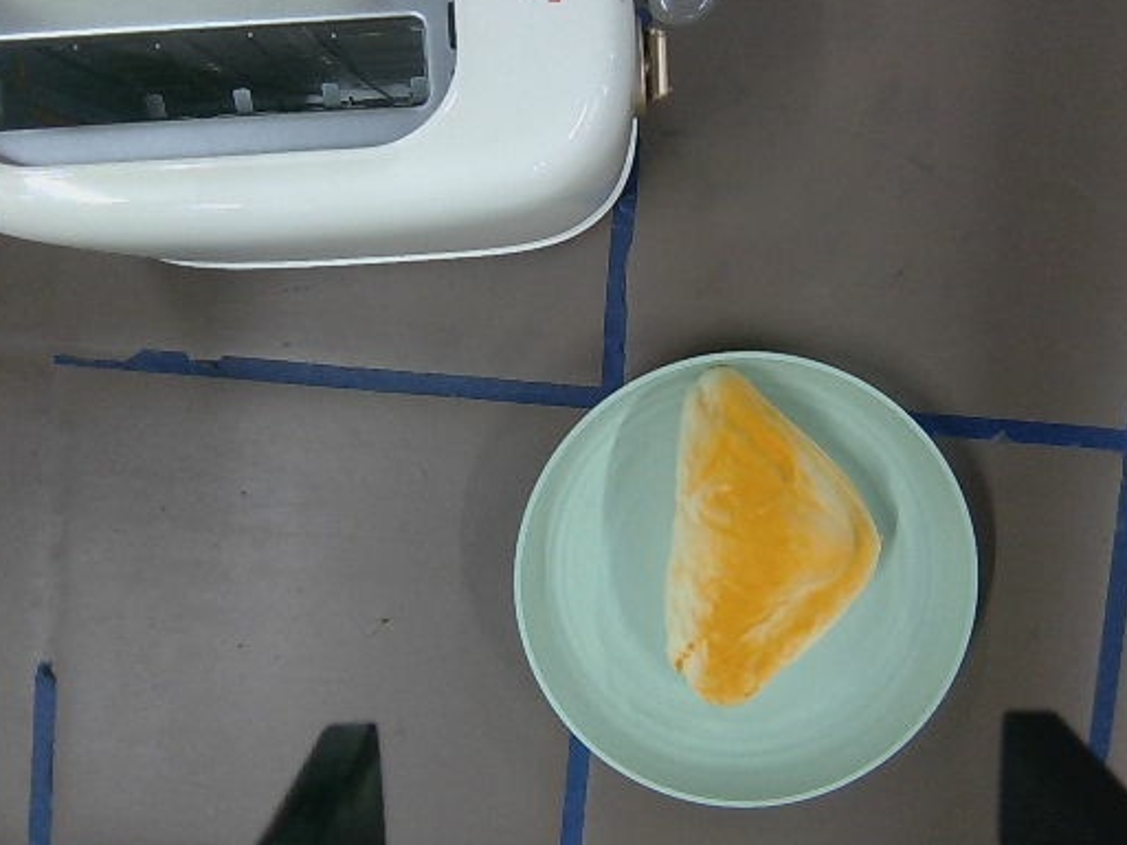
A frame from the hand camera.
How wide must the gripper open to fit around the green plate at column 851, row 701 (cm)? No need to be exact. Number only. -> 20
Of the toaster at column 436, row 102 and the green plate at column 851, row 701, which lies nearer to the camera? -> toaster
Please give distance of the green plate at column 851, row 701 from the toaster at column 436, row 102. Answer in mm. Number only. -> 319
